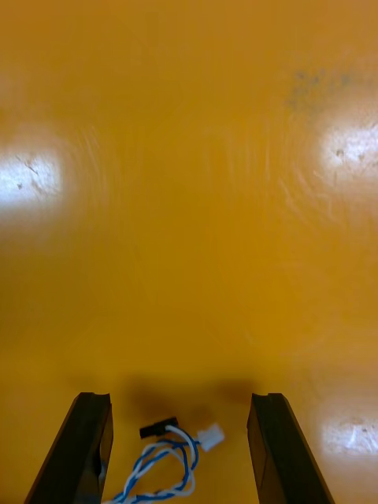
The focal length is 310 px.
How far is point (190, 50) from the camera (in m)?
0.094
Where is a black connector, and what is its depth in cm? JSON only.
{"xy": [159, 428], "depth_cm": 11.2}
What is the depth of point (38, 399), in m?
0.117
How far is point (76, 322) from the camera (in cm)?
11.0
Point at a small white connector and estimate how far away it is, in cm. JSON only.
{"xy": [214, 435], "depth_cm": 11.3}
